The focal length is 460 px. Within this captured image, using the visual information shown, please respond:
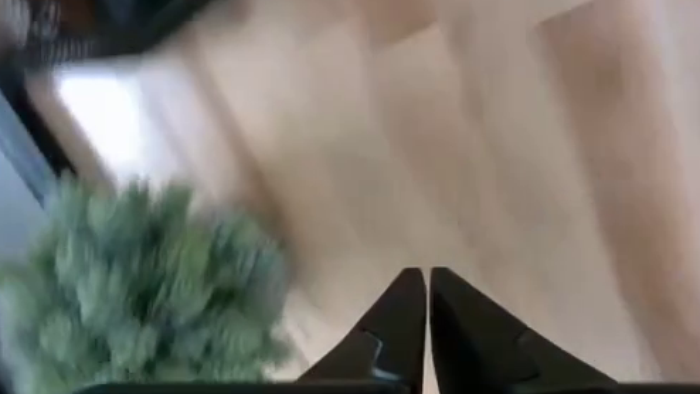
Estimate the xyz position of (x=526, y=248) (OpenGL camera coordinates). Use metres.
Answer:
(0.101, -0.030, -0.254)

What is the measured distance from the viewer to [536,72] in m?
0.218

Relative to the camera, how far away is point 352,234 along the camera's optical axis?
29.0 cm

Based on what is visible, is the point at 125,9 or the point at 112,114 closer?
the point at 125,9

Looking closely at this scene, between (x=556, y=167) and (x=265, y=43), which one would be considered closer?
(x=556, y=167)

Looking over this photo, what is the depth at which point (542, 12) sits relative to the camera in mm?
208

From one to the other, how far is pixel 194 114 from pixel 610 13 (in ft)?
0.772

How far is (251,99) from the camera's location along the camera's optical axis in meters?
0.277

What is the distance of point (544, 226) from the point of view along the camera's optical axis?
0.806 feet

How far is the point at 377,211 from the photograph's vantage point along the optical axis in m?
0.278

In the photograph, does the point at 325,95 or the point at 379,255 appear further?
the point at 379,255

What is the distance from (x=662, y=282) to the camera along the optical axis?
0.769 feet

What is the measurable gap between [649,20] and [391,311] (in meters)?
0.197

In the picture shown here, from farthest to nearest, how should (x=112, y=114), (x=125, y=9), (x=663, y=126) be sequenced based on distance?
(x=112, y=114)
(x=125, y=9)
(x=663, y=126)

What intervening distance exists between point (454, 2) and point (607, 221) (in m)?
0.139

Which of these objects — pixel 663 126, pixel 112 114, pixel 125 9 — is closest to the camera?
pixel 663 126

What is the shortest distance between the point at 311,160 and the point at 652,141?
0.603 feet

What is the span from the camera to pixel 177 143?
1.008 ft

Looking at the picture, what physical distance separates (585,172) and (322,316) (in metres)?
0.197

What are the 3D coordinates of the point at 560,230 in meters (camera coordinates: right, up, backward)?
(0.117, -0.018, -0.243)

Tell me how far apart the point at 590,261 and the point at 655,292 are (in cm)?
4.0

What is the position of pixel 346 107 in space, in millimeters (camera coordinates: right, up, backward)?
(-1, 50, -259)

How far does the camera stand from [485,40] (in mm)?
221
